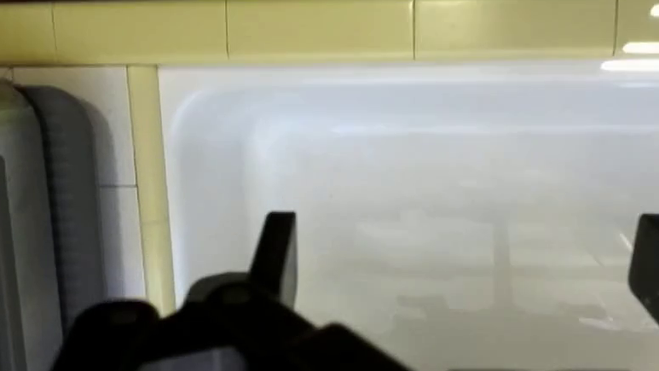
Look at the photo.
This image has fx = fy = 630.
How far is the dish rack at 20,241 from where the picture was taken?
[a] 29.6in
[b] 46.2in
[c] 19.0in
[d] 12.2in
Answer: [c] 19.0in
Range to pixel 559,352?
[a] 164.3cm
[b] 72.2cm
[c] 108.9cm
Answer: [b] 72.2cm
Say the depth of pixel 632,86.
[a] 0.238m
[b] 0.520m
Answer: [b] 0.520m
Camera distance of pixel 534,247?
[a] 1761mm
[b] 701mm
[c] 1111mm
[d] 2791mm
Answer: [b] 701mm
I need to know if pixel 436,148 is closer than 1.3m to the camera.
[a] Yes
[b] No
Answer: [a] Yes
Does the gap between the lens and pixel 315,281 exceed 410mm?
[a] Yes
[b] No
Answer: [a] Yes
